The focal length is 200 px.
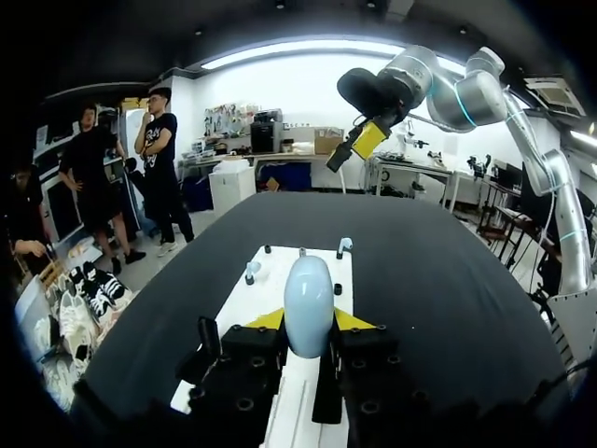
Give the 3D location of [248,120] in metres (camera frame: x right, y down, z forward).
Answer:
(-1.035, -1.863, 2.708)

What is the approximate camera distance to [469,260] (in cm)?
30.4

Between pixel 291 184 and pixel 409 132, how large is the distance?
71.47 inches

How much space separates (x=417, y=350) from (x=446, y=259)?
22.1cm

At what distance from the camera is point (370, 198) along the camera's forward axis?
2.067 ft

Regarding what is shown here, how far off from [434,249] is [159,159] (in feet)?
6.054

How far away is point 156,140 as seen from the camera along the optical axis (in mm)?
1067

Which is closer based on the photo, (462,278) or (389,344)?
(389,344)

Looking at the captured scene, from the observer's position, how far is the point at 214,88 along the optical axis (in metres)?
2.494

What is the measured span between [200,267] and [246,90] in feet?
11.205

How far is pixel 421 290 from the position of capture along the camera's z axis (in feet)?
0.820

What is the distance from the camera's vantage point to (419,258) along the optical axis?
324 mm

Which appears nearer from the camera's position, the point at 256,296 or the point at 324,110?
the point at 256,296

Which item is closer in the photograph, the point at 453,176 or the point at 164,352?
the point at 164,352

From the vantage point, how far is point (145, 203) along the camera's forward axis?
1460 millimetres

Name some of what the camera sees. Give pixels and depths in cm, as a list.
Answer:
- case [309, 303]: 7.8 cm

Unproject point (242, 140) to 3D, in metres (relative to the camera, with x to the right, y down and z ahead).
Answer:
(-1.147, -1.572, 2.864)

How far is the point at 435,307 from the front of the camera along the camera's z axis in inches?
8.58
